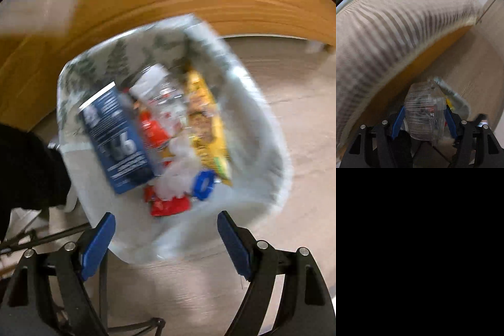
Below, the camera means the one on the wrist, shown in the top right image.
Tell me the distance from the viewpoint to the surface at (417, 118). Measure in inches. 4.4 inches.
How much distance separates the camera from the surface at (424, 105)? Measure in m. 0.109 meters.
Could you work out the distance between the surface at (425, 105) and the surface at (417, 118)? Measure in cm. 2.5 centimeters.
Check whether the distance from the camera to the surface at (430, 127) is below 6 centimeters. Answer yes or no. No.
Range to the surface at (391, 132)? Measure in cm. 6.4 centimeters.
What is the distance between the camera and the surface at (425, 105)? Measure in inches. 4.3 inches.
